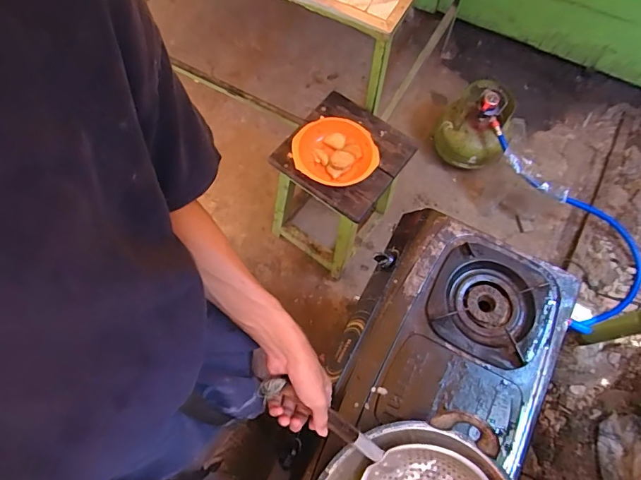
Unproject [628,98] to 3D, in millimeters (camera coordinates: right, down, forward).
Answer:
(1244, -571, 1748)

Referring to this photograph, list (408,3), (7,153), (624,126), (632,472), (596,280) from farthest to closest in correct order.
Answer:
(624,126)
(596,280)
(632,472)
(408,3)
(7,153)

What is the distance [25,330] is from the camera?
0.740ft

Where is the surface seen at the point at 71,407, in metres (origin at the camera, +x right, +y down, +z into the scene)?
(-0.170, 0.114, 0.296)

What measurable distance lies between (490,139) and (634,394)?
951mm

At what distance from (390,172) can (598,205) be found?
96.0cm

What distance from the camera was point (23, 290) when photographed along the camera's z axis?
0.207 m

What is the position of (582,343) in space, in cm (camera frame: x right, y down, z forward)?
(83.4, 33.0, 138.0)

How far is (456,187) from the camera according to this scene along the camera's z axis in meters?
1.618

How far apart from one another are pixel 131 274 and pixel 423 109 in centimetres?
169.0

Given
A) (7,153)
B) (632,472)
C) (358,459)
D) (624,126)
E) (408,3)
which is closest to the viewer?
(7,153)

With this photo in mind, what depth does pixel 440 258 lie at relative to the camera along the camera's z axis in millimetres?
876

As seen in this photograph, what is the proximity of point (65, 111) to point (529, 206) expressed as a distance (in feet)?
5.420

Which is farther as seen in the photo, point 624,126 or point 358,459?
point 624,126

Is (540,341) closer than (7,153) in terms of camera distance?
No

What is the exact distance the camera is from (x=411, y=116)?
5.844ft

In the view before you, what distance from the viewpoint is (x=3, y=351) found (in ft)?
0.723

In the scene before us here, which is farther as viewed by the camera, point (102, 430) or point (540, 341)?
point (540, 341)

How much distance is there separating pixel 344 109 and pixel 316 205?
0.433 meters

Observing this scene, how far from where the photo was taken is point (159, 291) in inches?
12.36

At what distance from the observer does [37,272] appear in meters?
0.208

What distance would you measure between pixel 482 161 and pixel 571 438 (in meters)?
0.919

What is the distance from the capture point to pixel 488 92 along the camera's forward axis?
1428 millimetres
